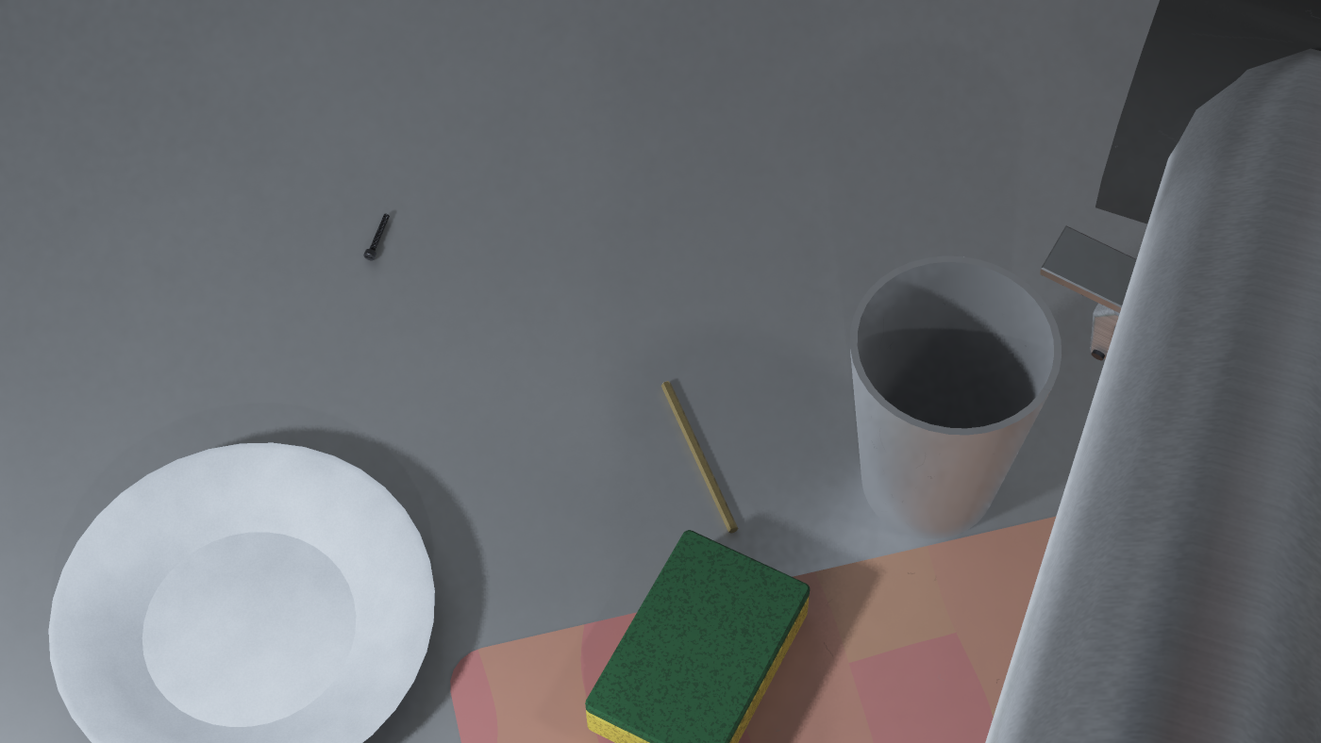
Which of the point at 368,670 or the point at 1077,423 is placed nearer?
the point at 368,670

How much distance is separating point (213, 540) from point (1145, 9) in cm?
53.3

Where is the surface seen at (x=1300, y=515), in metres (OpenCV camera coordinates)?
(0.112, 0.025, 0.384)

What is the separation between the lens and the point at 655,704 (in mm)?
884

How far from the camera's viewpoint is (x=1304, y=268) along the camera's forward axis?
1.432 ft

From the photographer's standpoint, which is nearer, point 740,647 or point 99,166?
point 740,647

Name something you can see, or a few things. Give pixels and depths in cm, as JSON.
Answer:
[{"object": "bolt", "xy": [375, 242], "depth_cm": 103.1}]

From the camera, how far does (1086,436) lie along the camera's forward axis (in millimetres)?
431

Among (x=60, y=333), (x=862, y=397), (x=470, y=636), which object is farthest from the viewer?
(x=60, y=333)

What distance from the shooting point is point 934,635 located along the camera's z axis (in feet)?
3.04

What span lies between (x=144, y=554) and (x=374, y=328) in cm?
15.1

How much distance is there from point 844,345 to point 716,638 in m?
0.17

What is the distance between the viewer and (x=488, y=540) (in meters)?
0.95

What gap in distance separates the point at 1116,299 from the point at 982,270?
19.4 cm

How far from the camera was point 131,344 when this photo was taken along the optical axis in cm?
100.8

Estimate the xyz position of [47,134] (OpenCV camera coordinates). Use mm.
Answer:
(-301, -116, 1072)

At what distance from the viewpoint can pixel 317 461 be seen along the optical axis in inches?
37.48

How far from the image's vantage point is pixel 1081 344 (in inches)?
39.47
